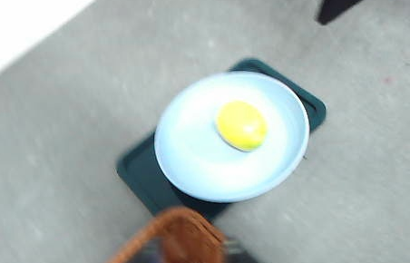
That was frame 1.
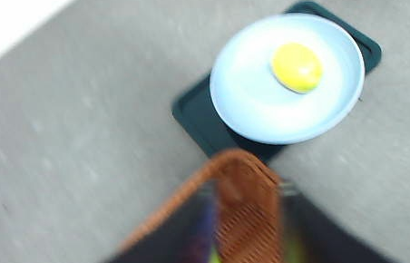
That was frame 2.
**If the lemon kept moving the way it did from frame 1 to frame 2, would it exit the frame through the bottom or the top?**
the top

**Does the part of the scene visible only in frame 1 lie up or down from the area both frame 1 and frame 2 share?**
up

